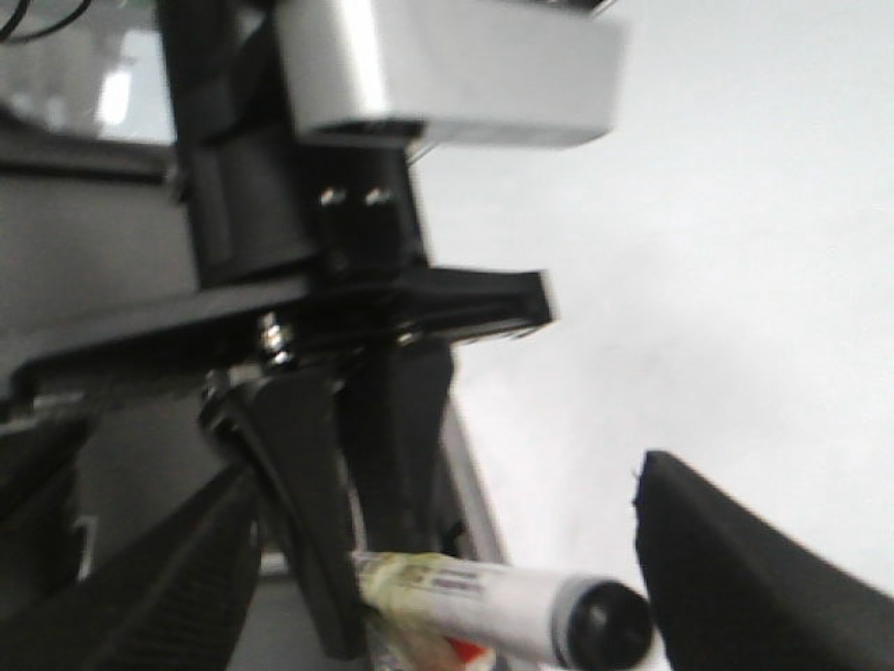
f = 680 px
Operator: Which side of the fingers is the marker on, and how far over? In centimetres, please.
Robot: 1.9 centimeters right
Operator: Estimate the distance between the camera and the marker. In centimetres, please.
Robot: 10.3 centimeters
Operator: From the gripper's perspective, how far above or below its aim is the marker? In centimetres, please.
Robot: 0.7 centimeters down
